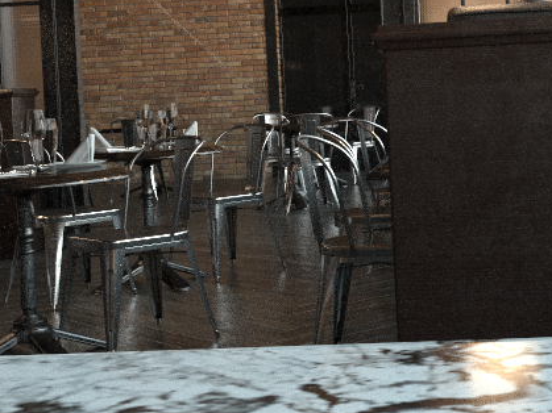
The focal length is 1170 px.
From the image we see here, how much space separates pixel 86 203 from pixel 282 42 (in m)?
7.06

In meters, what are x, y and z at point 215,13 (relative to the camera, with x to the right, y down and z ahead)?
(-0.77, -2.45, 14.81)

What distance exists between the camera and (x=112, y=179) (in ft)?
14.9

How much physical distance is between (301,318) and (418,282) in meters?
2.67

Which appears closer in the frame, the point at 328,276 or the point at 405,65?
the point at 405,65

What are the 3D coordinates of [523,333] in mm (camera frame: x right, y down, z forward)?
(563, 289, 2658)

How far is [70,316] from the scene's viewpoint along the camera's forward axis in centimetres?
578

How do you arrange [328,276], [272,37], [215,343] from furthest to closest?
[272,37] > [215,343] > [328,276]

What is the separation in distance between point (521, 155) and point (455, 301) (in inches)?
14.4

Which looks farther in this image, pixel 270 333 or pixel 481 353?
pixel 270 333

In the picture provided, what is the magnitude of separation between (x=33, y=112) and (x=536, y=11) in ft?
7.89

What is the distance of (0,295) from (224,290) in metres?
1.26

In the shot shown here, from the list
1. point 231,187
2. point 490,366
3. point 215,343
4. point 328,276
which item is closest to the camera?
point 490,366

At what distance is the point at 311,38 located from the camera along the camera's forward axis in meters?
15.0

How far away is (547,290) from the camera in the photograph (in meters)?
2.64

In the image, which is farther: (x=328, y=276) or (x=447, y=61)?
(x=328, y=276)

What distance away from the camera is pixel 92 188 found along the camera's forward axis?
14556 millimetres

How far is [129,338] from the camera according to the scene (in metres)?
5.14

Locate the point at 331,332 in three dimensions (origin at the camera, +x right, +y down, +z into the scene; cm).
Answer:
(24, 53, 499)

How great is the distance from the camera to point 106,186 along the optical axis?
1491 centimetres

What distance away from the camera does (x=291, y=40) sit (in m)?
15.1

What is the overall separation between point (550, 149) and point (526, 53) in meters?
0.22

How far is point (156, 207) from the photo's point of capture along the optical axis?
11.5 m
